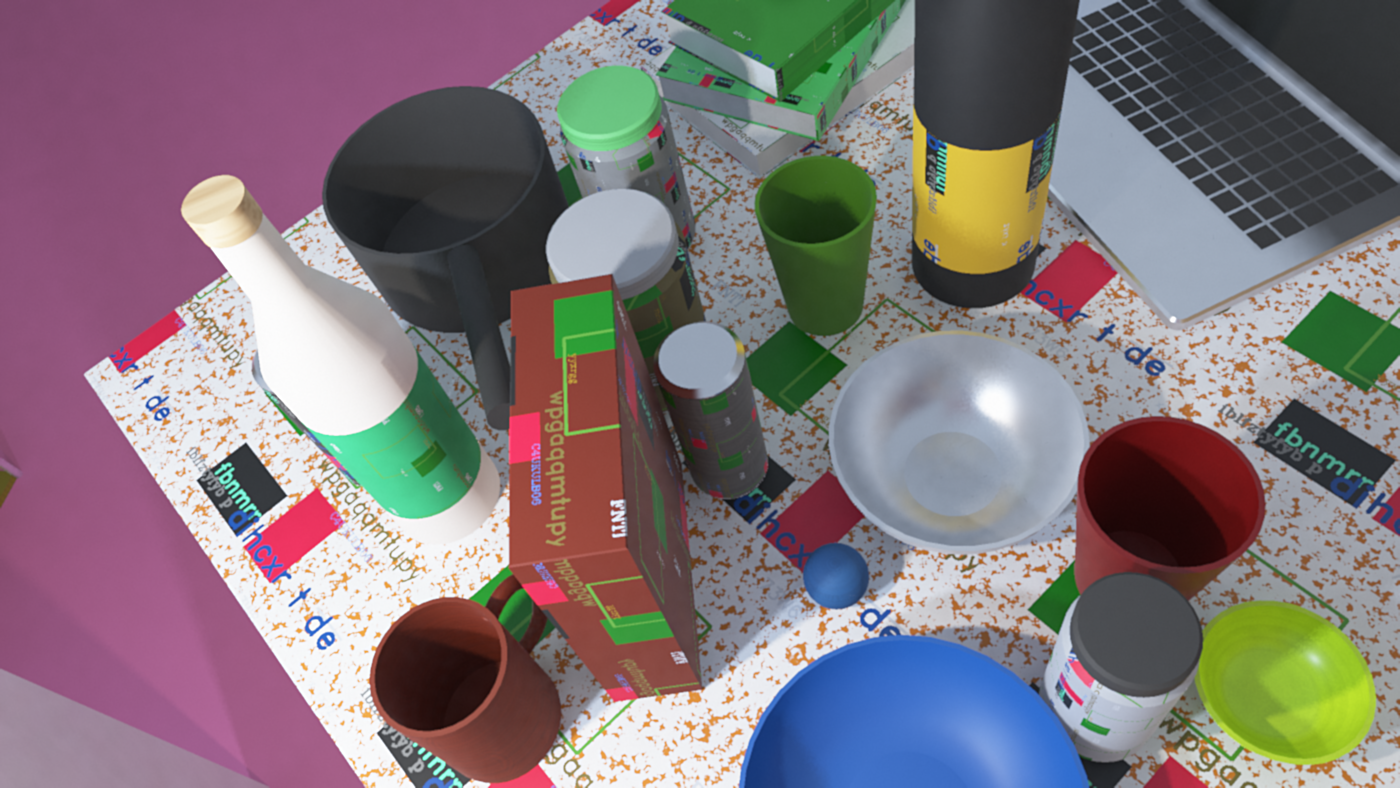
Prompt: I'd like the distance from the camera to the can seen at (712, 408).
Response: 601 mm

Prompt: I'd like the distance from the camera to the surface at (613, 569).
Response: 477 mm

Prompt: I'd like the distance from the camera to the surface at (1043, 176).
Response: 657 mm

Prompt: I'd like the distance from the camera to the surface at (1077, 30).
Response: 861 mm

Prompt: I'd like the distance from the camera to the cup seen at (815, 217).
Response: 736 mm

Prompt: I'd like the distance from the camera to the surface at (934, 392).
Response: 698 mm

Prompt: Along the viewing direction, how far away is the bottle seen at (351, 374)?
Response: 559 mm

